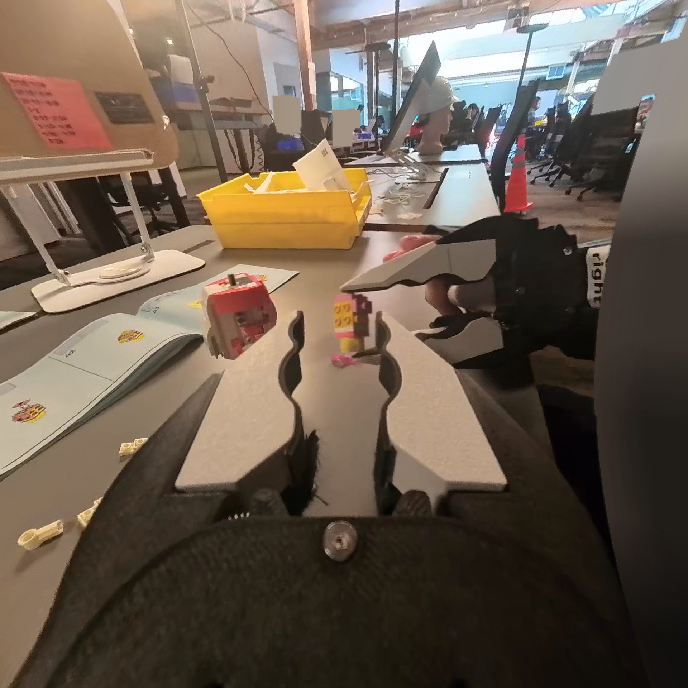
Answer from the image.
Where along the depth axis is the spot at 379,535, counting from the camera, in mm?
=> 51 mm
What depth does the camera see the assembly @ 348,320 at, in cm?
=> 17.7 cm
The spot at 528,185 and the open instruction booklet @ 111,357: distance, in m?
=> 5.683 m
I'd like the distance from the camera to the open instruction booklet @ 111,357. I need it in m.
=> 0.274 m
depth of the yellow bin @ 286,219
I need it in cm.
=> 52.1 cm
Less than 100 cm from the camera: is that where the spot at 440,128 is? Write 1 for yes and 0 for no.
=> 0
